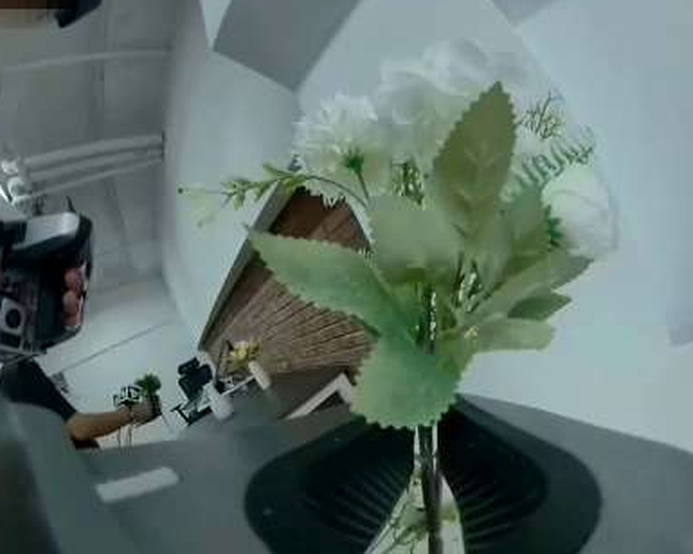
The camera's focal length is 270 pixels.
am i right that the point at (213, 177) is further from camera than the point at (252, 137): yes
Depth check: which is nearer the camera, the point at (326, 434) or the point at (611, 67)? Out of the point at (326, 434) and the point at (611, 67), closest to the camera is the point at (326, 434).
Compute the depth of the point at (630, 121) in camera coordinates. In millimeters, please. The camera's distance to the point at (630, 121) comes out to 234 millimeters.
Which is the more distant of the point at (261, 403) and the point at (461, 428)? In this photo, of the point at (261, 403) and the point at (461, 428), the more distant one is the point at (261, 403).
